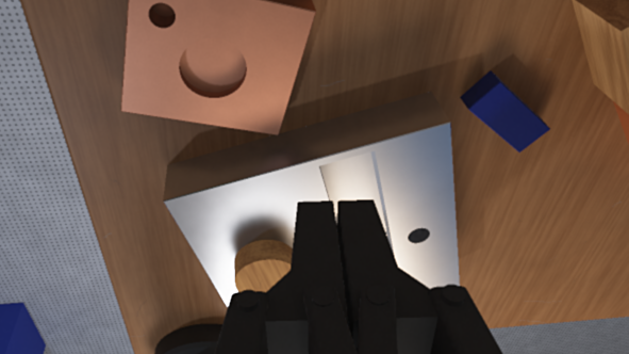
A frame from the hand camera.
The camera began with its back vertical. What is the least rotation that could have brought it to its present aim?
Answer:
approximately 48 degrees
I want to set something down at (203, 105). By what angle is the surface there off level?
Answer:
approximately 0 degrees
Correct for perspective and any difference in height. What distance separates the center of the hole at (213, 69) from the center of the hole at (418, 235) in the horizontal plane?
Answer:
approximately 7 inches
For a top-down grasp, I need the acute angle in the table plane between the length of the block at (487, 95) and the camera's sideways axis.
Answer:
approximately 42 degrees
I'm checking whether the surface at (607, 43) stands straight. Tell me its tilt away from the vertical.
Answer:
approximately 0 degrees
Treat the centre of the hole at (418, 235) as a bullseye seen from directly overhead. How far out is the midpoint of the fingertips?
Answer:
approximately 7 inches
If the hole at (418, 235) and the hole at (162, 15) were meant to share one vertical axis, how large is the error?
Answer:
approximately 8 inches
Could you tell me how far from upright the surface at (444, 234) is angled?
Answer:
approximately 90 degrees
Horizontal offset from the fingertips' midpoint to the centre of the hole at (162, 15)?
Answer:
approximately 2 inches
